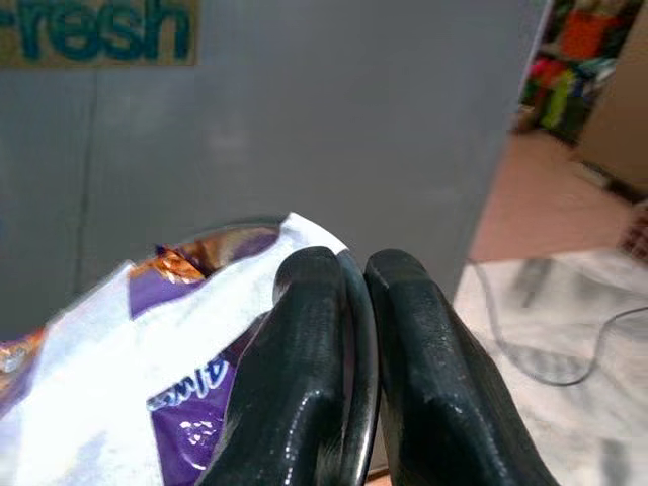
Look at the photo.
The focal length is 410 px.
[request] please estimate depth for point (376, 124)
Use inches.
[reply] 11.1
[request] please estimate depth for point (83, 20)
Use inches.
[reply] 7.9
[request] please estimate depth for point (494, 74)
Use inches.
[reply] 11.4
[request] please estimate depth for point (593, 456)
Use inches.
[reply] 33.7
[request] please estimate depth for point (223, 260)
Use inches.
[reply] 6.0
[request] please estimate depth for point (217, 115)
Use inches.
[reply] 9.7
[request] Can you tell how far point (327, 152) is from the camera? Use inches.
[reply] 11.1
